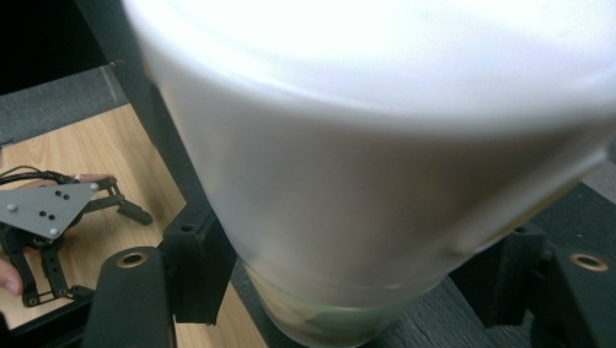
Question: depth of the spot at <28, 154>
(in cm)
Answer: Roughly 45.2 centimeters

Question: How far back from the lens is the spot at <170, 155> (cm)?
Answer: Roughly 20.2 centimeters

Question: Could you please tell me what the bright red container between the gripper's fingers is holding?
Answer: The container between the fingers is actually whitish rather than bright red, and its contents can't be made out.

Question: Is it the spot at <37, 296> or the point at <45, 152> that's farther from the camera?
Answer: The point at <45, 152>

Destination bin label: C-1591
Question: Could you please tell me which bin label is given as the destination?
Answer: Bin label C-1591.

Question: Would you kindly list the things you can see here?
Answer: A pale container, black gripper fingers, another gripper-like device, part of a hand, and wood-look and dark surfaces.

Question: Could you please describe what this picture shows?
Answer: A large, pale, tapered container is seen up close between black gripper fingers, with another gripper-like device at the left over a wood-look surface.

